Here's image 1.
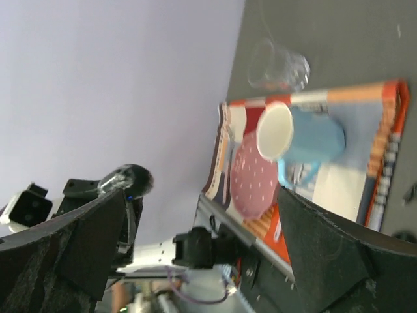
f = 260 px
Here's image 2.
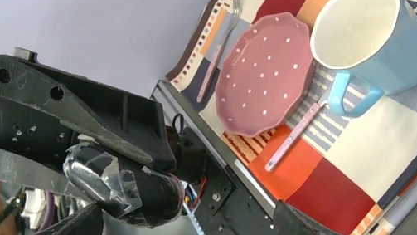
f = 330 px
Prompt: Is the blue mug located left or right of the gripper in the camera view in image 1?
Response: right

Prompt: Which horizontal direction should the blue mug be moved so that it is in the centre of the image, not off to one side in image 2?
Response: left

